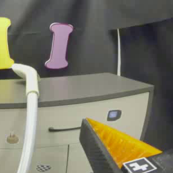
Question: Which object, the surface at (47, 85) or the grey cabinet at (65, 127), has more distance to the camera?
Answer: The surface at (47, 85) is the more distant one.

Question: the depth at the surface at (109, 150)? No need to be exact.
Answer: 11 centimetres, roughly.

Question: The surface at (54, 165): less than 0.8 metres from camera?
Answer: yes

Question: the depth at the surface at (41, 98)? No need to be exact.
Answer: Estimated at 44 centimetres.

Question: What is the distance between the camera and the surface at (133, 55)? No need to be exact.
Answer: About 103 centimetres.

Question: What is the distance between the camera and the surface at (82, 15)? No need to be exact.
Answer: 103 centimetres or so.

